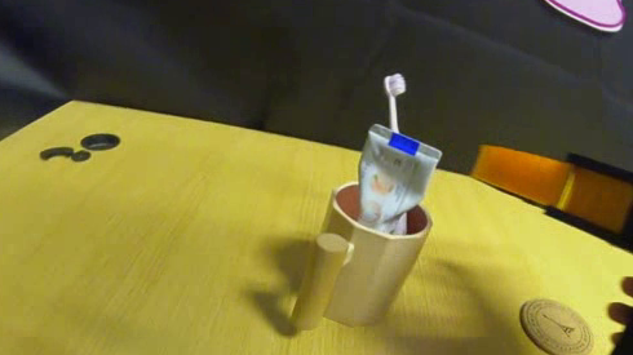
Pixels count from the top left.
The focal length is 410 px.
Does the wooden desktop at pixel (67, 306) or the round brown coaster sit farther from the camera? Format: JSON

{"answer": "round brown coaster"}

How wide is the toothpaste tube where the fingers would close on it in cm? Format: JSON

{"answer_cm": 4.6}

